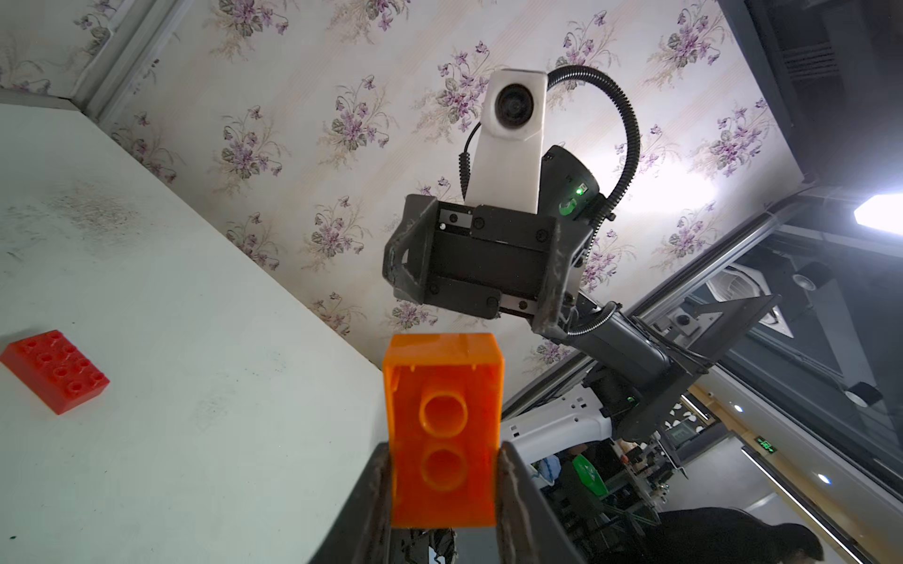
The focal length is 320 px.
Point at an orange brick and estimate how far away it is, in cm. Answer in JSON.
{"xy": [443, 372], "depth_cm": 8.7}
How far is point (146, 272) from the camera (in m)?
0.413
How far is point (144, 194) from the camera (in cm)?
49.5
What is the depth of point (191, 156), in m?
0.607
